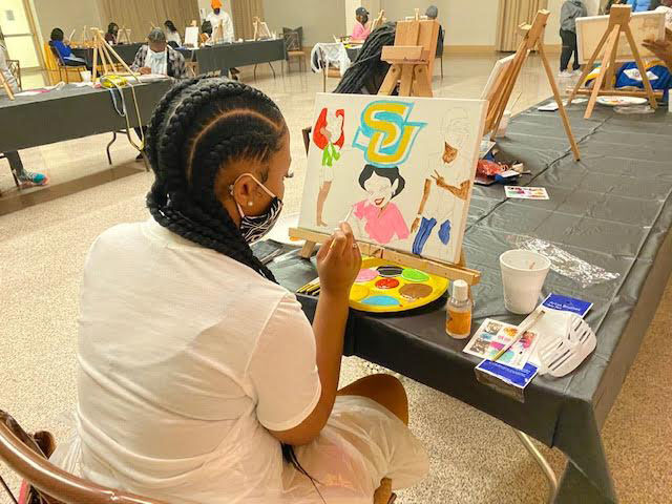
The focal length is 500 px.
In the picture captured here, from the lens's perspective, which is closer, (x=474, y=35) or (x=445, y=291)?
(x=445, y=291)

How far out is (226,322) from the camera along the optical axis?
69 centimetres

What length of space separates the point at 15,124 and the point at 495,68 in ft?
10.6

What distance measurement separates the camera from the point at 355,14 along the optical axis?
8734mm

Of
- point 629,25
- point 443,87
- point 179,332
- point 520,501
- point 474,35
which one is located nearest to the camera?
point 179,332

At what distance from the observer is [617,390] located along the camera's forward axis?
104 centimetres

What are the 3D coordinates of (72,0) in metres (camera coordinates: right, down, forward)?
(-5.75, -5.50, 10.87)

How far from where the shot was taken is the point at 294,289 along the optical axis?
49.5 inches

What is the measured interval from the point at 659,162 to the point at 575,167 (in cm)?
35

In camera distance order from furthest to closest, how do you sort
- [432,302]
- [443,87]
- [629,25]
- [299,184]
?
[443,87]
[299,184]
[629,25]
[432,302]

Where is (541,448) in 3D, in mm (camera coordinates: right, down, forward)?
(643, 616, 1556)

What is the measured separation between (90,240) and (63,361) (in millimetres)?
1267

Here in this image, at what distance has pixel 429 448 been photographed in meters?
1.58

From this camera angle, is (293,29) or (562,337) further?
(293,29)

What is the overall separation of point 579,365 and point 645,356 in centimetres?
126

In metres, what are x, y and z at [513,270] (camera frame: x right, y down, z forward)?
(0.37, 0.04, 1.02)

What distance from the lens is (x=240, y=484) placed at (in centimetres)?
75

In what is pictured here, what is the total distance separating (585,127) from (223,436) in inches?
103

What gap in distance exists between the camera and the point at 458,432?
1.63 m

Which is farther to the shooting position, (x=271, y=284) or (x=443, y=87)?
(x=443, y=87)

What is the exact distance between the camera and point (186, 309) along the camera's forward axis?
0.70 metres

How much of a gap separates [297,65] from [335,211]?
34.9 ft

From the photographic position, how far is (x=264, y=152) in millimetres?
819
